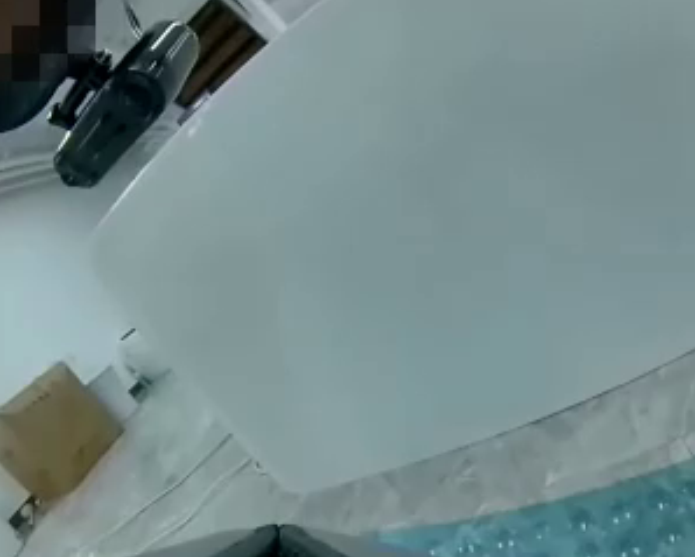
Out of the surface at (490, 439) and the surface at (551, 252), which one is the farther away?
The surface at (490, 439) is more distant.
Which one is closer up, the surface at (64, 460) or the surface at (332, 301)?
The surface at (332, 301), I think.
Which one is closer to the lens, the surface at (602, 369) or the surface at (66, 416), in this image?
Pretty sure it's the surface at (602, 369).
